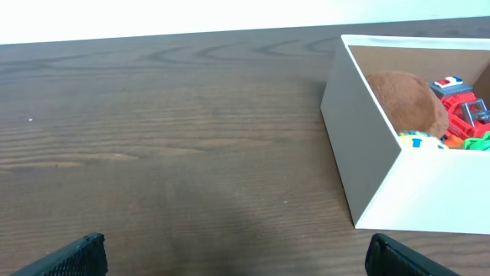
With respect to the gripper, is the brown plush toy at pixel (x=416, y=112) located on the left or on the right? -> Right.
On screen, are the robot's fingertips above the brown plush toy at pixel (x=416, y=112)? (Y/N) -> N.
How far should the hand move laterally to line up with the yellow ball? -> Right: 5.8 inches.
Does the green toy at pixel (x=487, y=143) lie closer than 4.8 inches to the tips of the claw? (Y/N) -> N.
